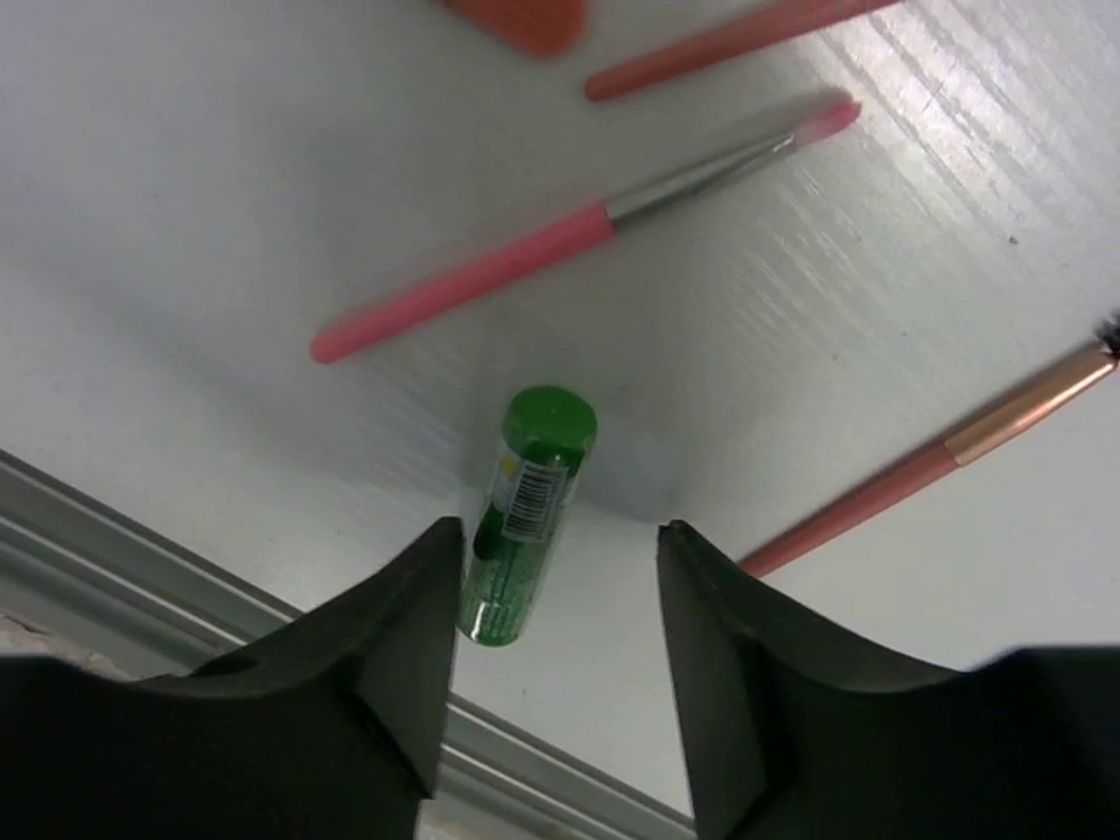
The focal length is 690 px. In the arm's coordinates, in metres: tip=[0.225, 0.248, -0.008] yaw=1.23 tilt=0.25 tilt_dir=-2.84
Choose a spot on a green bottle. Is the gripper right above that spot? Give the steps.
Green bottle: at (525, 517)
Going straight down, the gripper lands at: (559, 528)
Error right in the picture ≈ -0.005 m
Error up in the picture ≈ 0.009 m
Picture right, in the arm's axes = (cos(yaw), sin(yaw)) = (cos(1.23), sin(1.23)) = (0.334, 0.942)
Picture up, in the arm's axes = (-sin(yaw), cos(yaw)) = (-0.942, 0.334)
Move = error right · picture right + error up · picture up = -0.005 · (0.334, 0.942) + 0.009 · (-0.942, 0.334) = (-0.010, -0.002) m
New position = tip + move = (0.225, 0.248) + (-0.010, -0.002) = (0.215, 0.246) m
Length of the move = √((-0.010)² + (-0.002)²) = 0.010 m
Lined up (within 0.02 m)? 0.010 < 0.02, so yes
